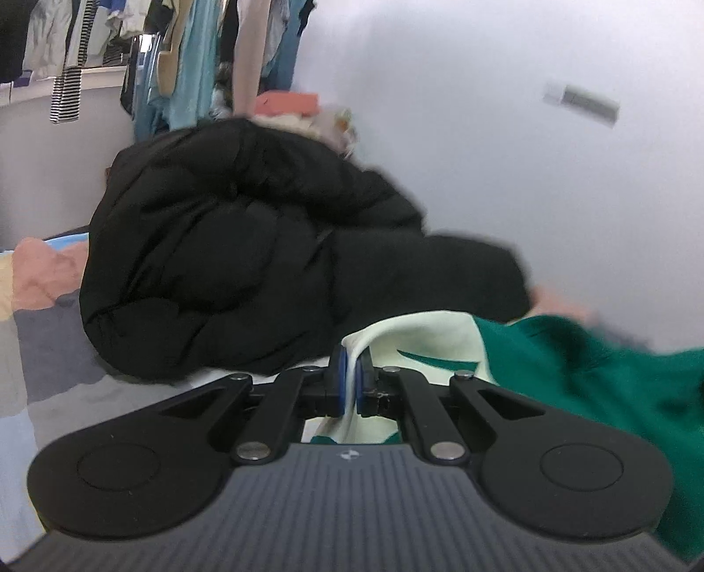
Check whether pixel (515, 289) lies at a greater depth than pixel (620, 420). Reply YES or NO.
YES

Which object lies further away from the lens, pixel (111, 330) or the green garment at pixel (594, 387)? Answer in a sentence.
Between pixel (111, 330) and the green garment at pixel (594, 387), the greater distance from the camera belongs to the green garment at pixel (594, 387).

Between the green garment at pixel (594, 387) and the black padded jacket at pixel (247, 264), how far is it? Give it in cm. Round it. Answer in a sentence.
Between the black padded jacket at pixel (247, 264) and the green garment at pixel (594, 387), the distance is 42 cm.

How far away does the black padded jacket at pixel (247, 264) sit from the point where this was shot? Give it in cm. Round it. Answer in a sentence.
The camera sees the black padded jacket at pixel (247, 264) at a depth of 31 cm.

